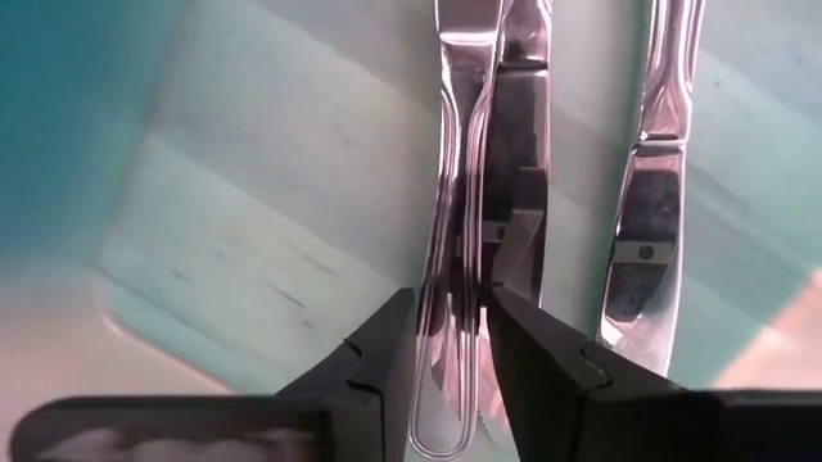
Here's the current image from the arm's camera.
1. What distance is the silver utensil at pixel <644, 282> from the robot's fingertips?
4.3 cm
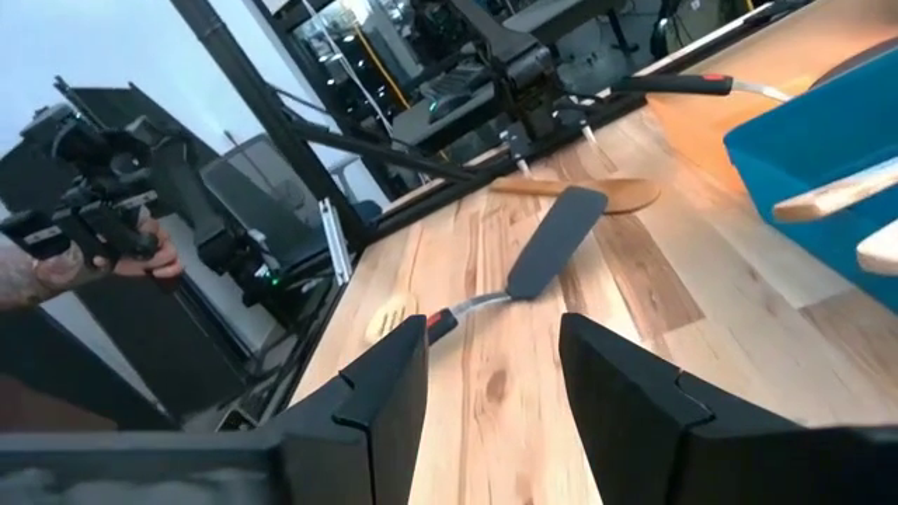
2. What distance is the black spatula at pixel <575, 212> from the robot's fingertips?
33.7 cm
